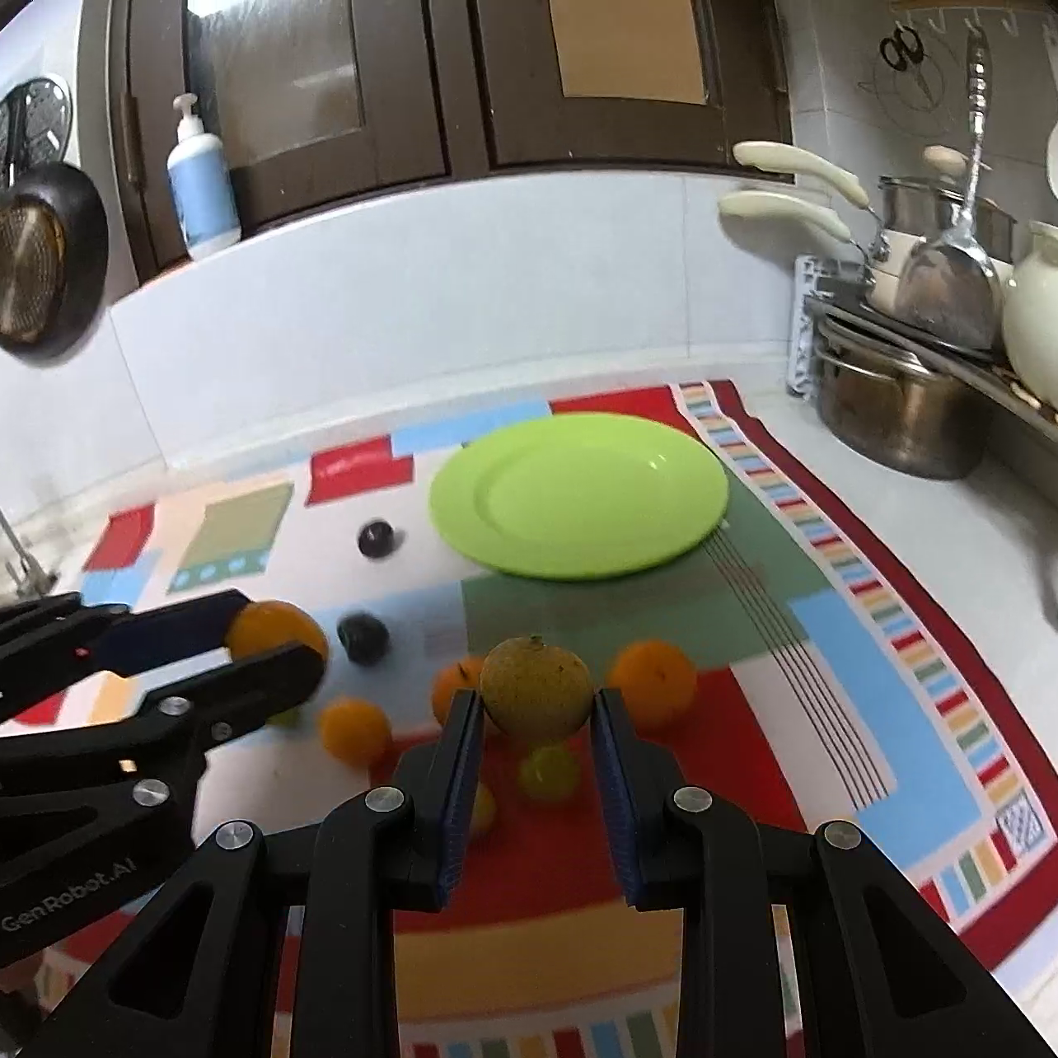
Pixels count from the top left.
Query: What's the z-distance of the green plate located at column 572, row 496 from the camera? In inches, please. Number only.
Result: 14.8
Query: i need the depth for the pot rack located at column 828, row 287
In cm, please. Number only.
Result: 41.1
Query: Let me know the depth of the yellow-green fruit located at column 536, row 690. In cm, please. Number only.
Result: 11.1
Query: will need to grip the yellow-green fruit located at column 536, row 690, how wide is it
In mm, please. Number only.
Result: 25
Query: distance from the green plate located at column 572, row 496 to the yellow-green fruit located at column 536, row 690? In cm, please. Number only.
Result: 27.9
